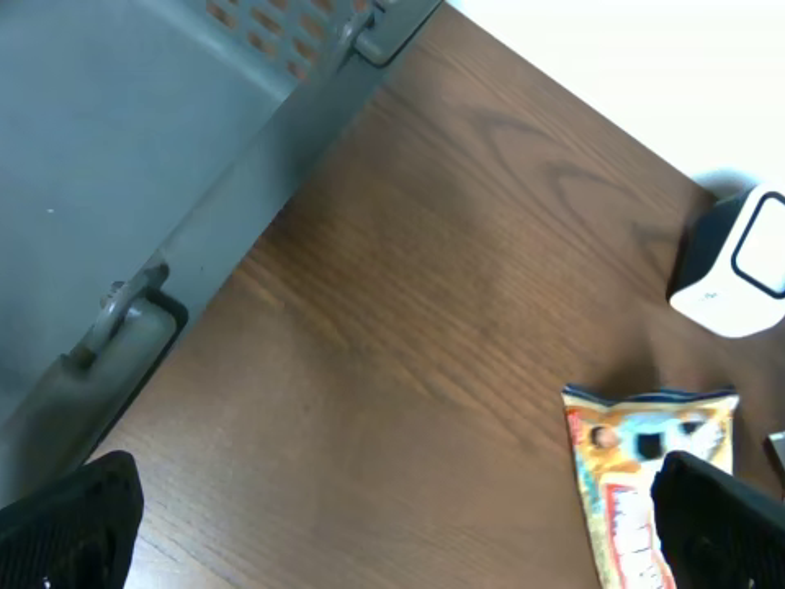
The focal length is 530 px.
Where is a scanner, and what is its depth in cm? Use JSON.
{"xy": [751, 260], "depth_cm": 46.9}
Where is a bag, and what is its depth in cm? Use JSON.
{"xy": [635, 467], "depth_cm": 45.6}
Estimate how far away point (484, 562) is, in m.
0.405
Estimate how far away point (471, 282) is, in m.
0.459
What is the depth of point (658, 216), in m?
0.541
